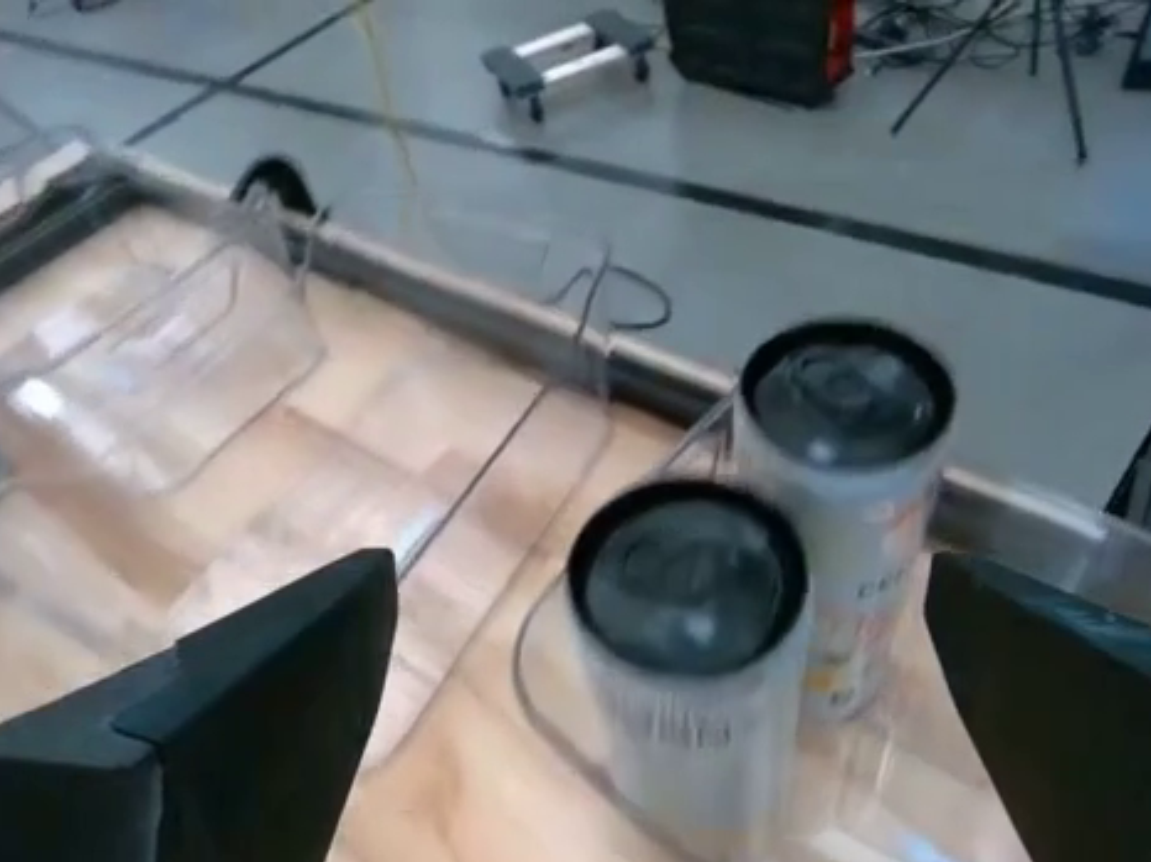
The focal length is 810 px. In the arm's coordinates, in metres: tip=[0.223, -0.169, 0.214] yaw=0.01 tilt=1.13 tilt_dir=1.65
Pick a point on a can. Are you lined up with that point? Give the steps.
Can: pixel (848, 386)
Going straight down, the gripper lands: below the image
Gap right in the image ≈ 0.048 m
Gap up in the image ≈ 0.097 m
Image right, in the arm's axes = (cos(yaw), sin(yaw)) = (cos(0.01), sin(0.01)) = (1.000, 0.010)
Image up, in the arm's axes = (-sin(yaw), cos(yaw)) = (-0.010, 1.000)
Move = gap right × image right + gap up × image up = 0.048 × (1.000, 0.010) + 0.097 × (-0.010, 1.000) = (0.047, 0.097) m
New position = tip + move = (0.223, -0.169) + (0.047, 0.097) = (0.270, -0.072) m
Length of the move = √(0.047² + 0.097²) = 0.108 m
Lined up (within 0.02 m)? 0.108 ≥ 0.02, so no
